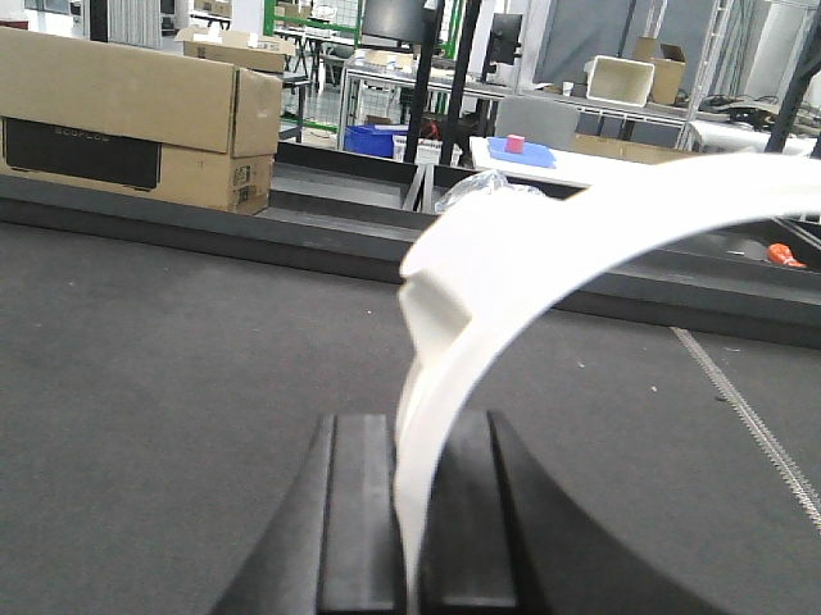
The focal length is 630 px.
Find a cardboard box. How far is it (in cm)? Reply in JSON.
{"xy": [141, 122], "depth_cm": 96.5}
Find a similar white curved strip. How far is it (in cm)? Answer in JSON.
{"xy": [500, 256], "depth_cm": 8.6}
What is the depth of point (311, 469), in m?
0.093
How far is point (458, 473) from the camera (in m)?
0.091
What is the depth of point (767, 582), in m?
0.544
